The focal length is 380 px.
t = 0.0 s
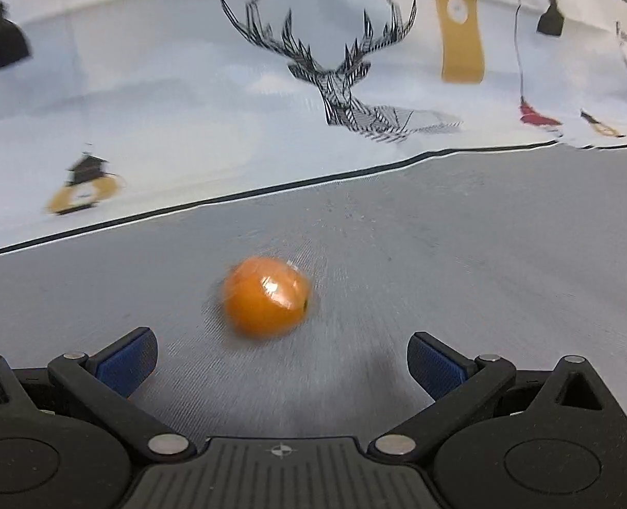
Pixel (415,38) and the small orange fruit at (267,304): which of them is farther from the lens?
pixel (415,38)

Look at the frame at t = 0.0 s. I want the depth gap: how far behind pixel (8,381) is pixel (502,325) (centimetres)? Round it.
12

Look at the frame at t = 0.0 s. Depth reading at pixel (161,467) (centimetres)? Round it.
5

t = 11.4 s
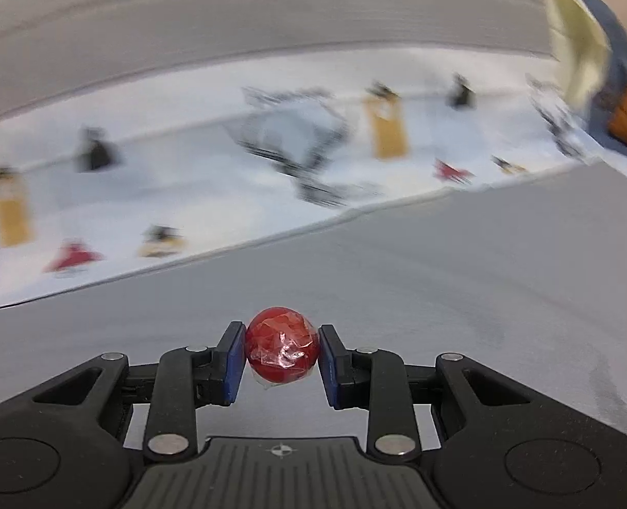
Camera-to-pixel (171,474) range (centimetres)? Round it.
5

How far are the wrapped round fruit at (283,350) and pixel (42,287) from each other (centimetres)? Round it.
46

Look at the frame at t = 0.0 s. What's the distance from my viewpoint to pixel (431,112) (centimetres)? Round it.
33

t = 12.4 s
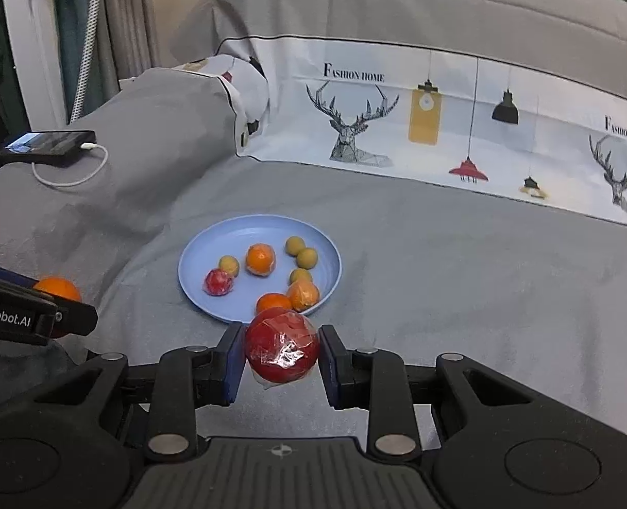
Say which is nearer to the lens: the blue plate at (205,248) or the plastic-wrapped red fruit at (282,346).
plastic-wrapped red fruit

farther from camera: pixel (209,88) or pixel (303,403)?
pixel (209,88)

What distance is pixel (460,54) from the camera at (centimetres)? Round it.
65

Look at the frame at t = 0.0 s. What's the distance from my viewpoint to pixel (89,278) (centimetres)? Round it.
20

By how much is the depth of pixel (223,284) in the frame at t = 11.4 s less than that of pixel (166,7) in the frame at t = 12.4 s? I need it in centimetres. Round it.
54

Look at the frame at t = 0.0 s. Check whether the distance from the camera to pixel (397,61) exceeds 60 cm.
No

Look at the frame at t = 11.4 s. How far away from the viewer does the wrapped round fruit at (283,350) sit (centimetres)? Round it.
12

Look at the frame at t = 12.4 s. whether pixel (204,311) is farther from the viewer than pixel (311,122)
No

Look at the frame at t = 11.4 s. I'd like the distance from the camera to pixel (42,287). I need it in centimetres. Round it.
42

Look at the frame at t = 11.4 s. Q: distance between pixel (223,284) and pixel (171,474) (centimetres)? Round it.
37

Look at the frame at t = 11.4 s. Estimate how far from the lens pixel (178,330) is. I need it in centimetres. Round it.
36

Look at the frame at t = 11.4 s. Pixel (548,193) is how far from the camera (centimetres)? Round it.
54

